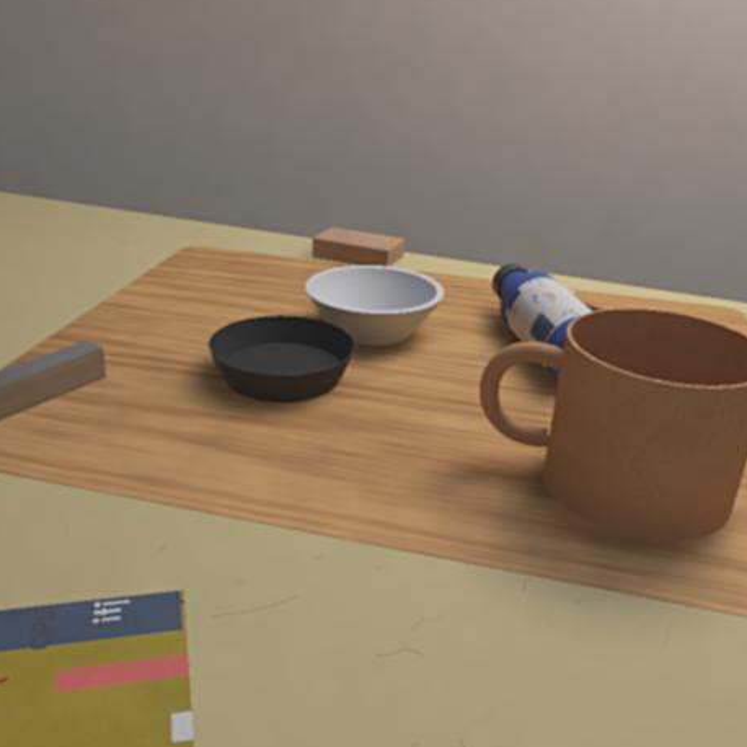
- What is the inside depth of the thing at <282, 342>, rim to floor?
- around 1.7 centimeters
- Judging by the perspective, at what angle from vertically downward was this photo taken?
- around 64°
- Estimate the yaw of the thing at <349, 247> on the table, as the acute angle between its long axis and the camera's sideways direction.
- around 23°
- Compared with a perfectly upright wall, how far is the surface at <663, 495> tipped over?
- around 0°
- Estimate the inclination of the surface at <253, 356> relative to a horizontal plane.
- around 1°
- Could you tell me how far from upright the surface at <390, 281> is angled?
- around 31°
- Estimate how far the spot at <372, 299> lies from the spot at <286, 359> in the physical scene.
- around 11.4 centimeters
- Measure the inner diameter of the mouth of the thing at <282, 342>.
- around 8.9 centimeters
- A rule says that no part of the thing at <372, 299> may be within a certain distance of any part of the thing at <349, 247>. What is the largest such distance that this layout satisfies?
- around 9.3 centimeters
